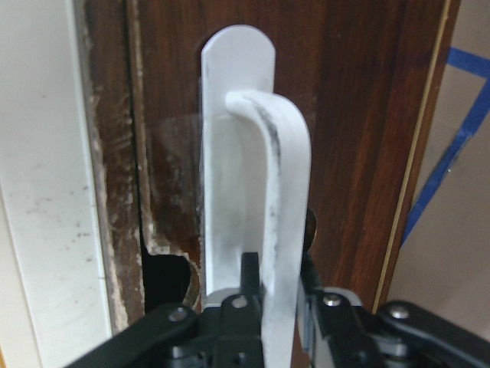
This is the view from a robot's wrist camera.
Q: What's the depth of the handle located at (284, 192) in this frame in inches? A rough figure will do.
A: 5 inches
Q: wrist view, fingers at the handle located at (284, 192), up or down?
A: Up
